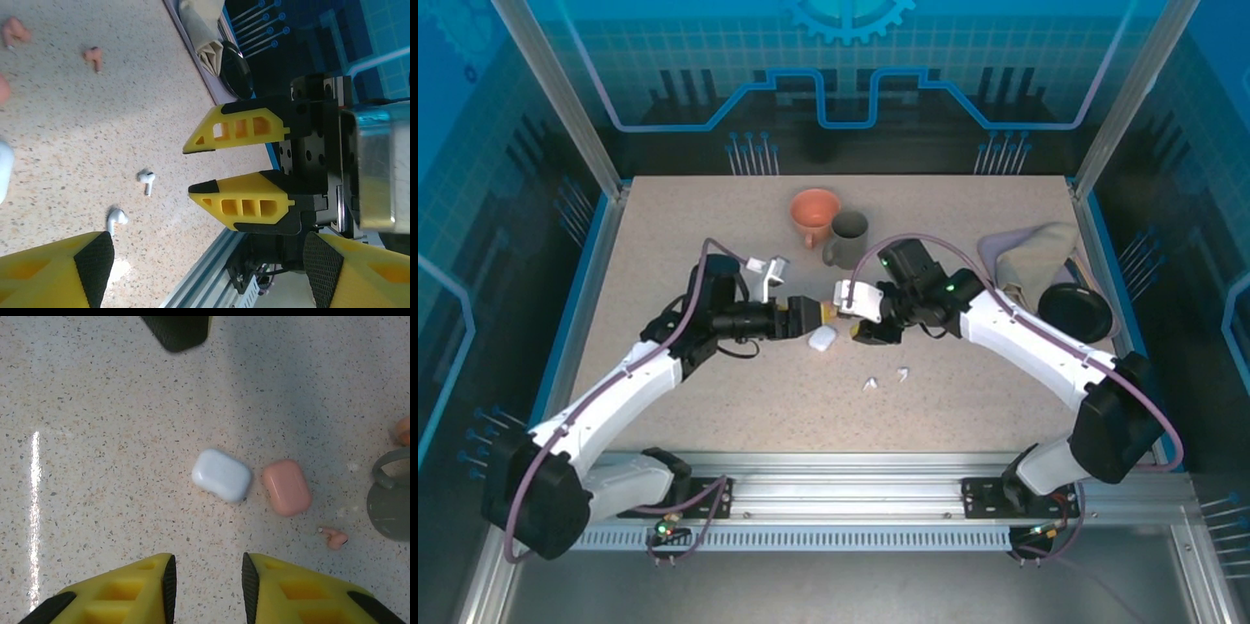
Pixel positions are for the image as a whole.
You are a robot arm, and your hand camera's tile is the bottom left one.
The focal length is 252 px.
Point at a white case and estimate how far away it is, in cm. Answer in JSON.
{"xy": [221, 475], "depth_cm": 26.9}
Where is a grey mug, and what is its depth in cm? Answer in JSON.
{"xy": [389, 502], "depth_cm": 26.9}
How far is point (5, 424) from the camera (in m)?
0.245
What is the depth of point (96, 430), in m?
0.260
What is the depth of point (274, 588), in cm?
6.4
